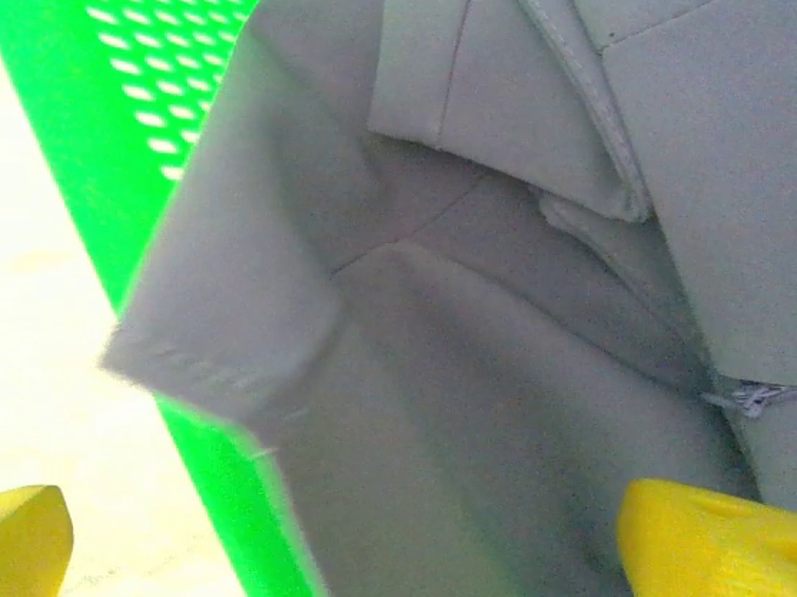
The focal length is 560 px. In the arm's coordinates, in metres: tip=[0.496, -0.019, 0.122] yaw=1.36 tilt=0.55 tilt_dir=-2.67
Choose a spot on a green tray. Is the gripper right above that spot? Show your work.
Green tray: pixel (69, 85)
Going straight down, the gripper lands at: (358, 494)
Gap right in the image ≈ -0.067 m
Gap up in the image ≈ 0.083 m
Image right, in the arm's axes = (cos(yaw), sin(yaw)) = (cos(1.36), sin(1.36)) = (0.209, 0.978)
Image up, in the arm's axes = (-sin(yaw), cos(yaw)) = (-0.978, 0.209)
Move = gap right · image right + gap up · image up = -0.067 · (0.209, 0.978) + 0.083 · (-0.978, 0.209) = (-0.095, -0.048) m
Goal = tip + move = (0.496, -0.019) + (-0.095, -0.048) = (0.401, -0.067) m
Distance to move = √((-0.095)² + (-0.048)²) = 0.106 m
Lined up (within 0.02 m)? 0.106 ≥ 0.02, so no
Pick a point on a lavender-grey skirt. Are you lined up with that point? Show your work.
Lavender-grey skirt: pixel (497, 430)
Going straight down, the gripper lands at: (358, 494)
Gap right in the image ≈ 0.019 m
Gap up in the image ≈ 0.000 m
Image right, in the arm's axes = (cos(yaw), sin(yaw)) = (cos(1.36), sin(1.36)) = (0.209, 0.978)
Image up, in the arm's axes = (-sin(yaw), cos(yaw)) = (-0.978, 0.209)
Move = gap right · image right + gap up · image up = 0.019 · (0.209, 0.978) + 0.000 · (-0.978, 0.209) = (0.004, 0.019) m
Goal = tip + move = (0.496, -0.019) + (0.004, 0.019) = (0.500, 0.000) m
Distance to move = √(0.004² + 0.019²) = 0.019 m
Lined up (within 0.02 m)? 0.019 < 0.02, so yes
